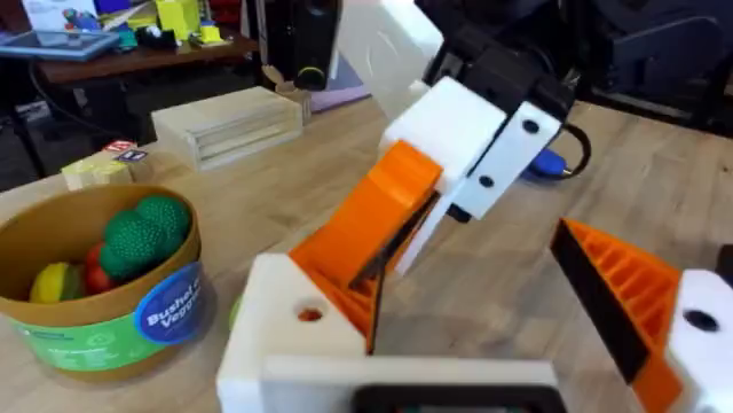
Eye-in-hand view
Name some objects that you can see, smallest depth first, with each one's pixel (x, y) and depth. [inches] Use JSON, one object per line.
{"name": "yellow bin", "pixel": [93, 339], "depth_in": 10.5}
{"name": "green toy broccoli", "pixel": [140, 239], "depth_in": 11.6}
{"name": "yellow toy vegetable", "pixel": [57, 282], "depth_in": 11.6}
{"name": "red toy vegetable", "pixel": [96, 280], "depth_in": 12.4}
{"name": "light wooden box", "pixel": [204, 134], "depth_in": 22.2}
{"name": "tablet", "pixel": [76, 46], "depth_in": 51.4}

